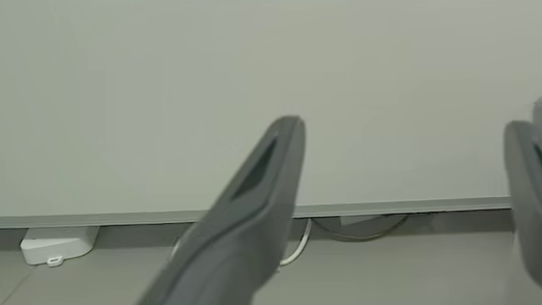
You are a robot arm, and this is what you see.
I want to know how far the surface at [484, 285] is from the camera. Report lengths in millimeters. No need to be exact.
651
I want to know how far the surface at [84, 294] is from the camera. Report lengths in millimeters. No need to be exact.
806
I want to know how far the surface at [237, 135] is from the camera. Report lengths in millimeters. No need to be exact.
700
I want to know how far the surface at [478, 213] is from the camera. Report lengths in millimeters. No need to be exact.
769
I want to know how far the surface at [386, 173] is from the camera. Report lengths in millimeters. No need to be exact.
688
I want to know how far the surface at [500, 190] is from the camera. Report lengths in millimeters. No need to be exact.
664
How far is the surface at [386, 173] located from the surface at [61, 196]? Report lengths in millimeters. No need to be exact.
458
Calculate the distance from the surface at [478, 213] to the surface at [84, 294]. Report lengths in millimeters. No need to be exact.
582
